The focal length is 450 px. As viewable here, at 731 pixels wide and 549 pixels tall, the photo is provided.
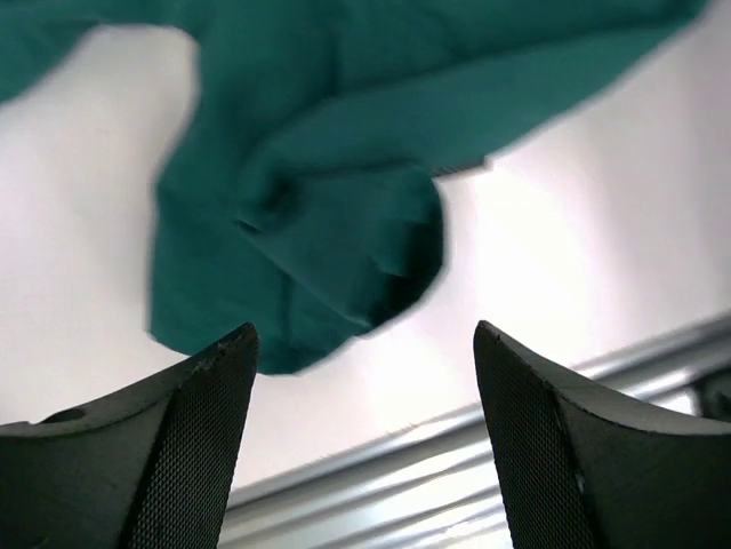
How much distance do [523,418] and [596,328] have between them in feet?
0.808

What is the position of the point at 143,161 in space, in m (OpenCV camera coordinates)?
(-0.140, -0.073, 0.280)

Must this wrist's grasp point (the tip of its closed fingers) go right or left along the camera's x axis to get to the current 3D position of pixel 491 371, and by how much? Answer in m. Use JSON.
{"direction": "right", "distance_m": 0.039}

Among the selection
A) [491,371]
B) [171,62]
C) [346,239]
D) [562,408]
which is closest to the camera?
[562,408]

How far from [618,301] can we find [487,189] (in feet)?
0.410

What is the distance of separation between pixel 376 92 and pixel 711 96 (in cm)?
22.8

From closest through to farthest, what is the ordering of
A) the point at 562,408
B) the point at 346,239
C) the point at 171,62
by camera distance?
the point at 562,408
the point at 346,239
the point at 171,62

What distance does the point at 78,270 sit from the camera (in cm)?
29.2

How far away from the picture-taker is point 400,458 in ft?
1.074

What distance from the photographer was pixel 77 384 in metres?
0.307

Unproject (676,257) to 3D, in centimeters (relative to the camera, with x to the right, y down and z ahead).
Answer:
(21.8, -1.4, 30.1)

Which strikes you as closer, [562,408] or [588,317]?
[562,408]

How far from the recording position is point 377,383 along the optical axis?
312 millimetres

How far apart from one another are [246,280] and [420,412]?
155mm

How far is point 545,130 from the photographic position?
0.923ft

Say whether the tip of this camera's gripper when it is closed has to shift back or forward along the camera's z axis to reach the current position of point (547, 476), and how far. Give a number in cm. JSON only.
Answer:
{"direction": "back", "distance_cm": 6.3}

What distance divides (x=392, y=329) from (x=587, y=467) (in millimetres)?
234

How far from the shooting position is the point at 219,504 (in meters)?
0.111

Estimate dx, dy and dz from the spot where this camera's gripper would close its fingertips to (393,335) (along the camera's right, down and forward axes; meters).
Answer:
(0.022, 0.022, 0.155)

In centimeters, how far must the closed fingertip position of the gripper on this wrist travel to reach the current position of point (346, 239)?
7.6

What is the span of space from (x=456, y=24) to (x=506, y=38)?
0.098ft

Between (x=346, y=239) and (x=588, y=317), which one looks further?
(x=588, y=317)

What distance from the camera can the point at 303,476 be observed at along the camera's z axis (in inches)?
12.88

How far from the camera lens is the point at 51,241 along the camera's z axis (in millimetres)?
288

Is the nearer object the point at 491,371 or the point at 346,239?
the point at 491,371

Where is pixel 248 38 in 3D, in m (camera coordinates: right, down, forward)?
(-0.062, -0.130, 0.238)

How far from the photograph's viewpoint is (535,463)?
0.093 m
